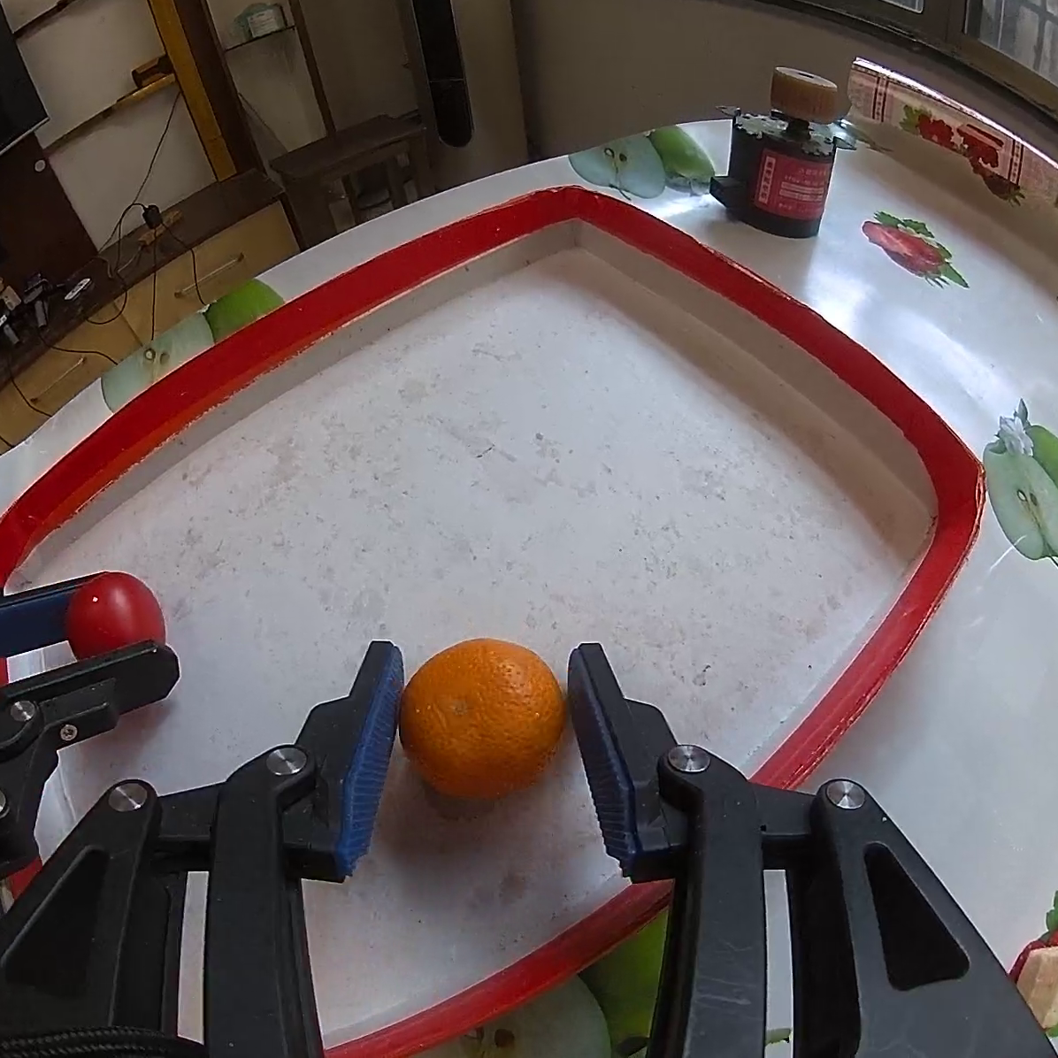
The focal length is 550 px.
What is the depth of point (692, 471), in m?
0.156
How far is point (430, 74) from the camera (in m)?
1.320
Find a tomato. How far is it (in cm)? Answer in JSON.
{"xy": [117, 610], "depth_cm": 12.7}
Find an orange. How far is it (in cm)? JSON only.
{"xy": [481, 718], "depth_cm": 9.9}
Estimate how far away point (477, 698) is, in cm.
10.1
